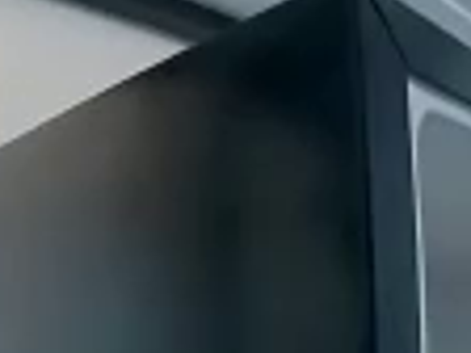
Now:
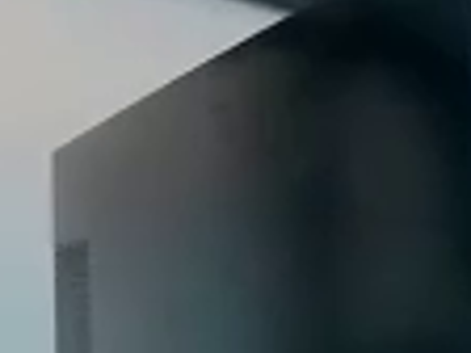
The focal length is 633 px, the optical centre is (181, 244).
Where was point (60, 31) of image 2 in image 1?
out of view
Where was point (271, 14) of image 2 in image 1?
[170, 46]
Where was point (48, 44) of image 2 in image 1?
out of view
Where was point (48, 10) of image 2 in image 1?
out of view
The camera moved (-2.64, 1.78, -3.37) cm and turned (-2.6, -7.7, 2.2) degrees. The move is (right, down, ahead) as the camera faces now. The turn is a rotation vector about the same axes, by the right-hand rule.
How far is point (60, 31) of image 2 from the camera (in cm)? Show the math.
In image 1: out of view, so can't triangulate
Estimated depth ≈ 100.6 cm
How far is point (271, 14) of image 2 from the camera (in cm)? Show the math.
In image 1: (170, 46)
Lens distortion: too large to triangulate
Estimated depth ≈ 126.1 cm
